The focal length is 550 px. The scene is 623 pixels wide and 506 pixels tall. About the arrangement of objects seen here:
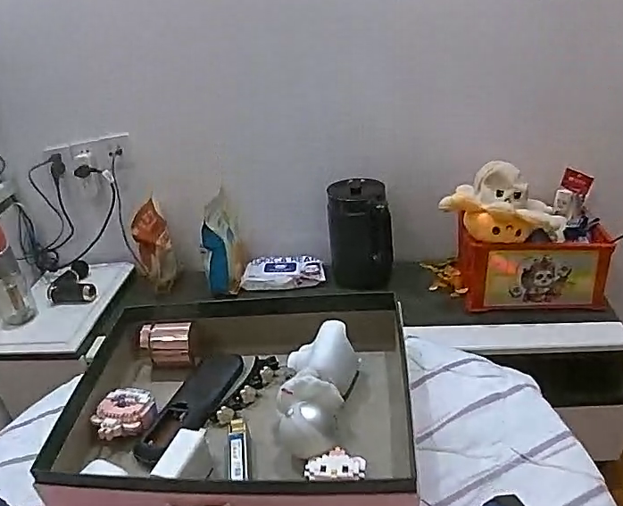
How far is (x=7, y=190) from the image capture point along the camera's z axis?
132.1 centimetres

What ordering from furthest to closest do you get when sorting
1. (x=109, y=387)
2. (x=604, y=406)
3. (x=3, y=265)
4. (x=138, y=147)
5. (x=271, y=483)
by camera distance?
(x=138, y=147) → (x=3, y=265) → (x=604, y=406) → (x=109, y=387) → (x=271, y=483)

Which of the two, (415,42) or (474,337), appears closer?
(474,337)

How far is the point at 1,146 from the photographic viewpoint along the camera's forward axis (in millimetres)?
1308

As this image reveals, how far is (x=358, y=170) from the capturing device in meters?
1.280

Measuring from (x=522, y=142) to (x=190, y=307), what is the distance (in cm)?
96.7

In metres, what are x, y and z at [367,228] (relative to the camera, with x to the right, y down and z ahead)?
(0.119, -0.053, 1.178)

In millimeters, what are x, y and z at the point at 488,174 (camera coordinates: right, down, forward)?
(353, -163, 1054)

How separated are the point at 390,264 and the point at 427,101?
0.383 metres

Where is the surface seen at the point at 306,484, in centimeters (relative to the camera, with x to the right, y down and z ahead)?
(-0.1, 14.4, 32.5)

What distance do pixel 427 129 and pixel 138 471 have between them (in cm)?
102.5

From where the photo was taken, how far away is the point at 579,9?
3.490 ft

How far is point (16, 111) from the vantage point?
4.146 feet

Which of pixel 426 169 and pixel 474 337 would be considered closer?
pixel 474 337

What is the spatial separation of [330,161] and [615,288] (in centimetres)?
83.7

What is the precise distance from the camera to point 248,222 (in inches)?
53.47

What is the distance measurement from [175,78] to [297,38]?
0.969ft

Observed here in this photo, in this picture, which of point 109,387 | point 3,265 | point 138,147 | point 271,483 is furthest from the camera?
point 138,147

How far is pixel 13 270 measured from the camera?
1166mm

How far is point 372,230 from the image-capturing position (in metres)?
1.177

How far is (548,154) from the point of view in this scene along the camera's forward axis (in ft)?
3.998

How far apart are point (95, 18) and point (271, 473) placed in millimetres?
1156

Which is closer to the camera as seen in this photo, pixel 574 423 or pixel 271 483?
pixel 271 483
